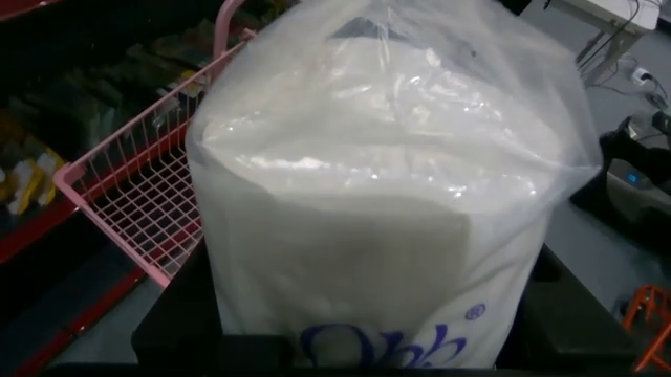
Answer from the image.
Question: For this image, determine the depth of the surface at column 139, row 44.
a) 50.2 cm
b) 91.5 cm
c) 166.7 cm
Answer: b

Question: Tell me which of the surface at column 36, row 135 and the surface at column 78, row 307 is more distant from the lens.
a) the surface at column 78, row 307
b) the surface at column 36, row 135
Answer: a

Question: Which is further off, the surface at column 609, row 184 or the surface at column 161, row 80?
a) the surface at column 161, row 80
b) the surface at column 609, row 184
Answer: b

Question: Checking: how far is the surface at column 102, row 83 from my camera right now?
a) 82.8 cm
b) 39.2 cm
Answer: a

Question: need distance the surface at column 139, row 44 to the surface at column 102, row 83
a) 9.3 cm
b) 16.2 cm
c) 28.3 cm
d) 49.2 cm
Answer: b

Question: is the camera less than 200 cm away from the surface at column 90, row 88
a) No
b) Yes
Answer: b

